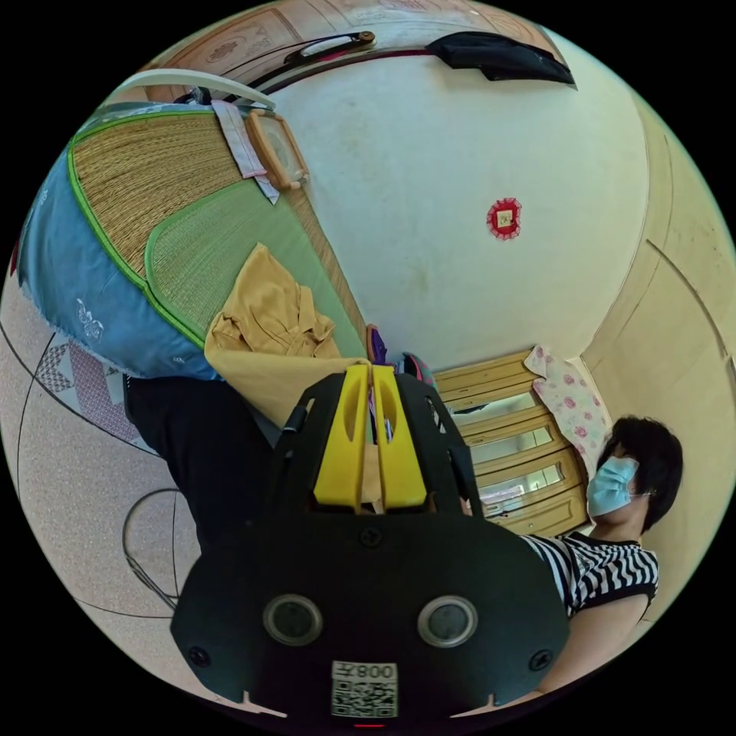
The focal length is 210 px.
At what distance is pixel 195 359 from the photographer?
0.364 metres

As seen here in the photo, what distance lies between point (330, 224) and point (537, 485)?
9.937ft

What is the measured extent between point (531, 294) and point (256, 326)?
7.680ft

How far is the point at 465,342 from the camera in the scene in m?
2.324

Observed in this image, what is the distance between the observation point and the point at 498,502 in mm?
1757

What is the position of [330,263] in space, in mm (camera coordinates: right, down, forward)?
(-275, -698, 1245)

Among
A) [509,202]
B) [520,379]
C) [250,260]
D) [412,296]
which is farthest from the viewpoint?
[520,379]

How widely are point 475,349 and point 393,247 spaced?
5.437ft

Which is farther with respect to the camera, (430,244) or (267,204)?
(430,244)

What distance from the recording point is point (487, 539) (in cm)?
4.4

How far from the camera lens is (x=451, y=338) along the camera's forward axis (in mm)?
2255

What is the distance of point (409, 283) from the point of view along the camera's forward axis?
1.642m

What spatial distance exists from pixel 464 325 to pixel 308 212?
1767 mm

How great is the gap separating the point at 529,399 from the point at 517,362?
51.6 cm

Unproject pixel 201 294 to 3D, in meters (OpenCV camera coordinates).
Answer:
(-0.364, -0.166, 0.350)

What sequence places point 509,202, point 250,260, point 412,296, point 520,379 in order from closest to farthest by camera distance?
point 250,260
point 509,202
point 412,296
point 520,379

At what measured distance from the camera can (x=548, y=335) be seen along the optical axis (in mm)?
2246

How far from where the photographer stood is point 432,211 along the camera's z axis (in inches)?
45.18

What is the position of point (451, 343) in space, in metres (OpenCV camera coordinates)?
(0.893, -0.339, 2.332)

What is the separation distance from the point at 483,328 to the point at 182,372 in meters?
2.448

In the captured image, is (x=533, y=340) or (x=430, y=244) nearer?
(x=430, y=244)

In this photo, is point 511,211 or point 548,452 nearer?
point 511,211

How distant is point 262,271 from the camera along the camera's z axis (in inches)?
22.23
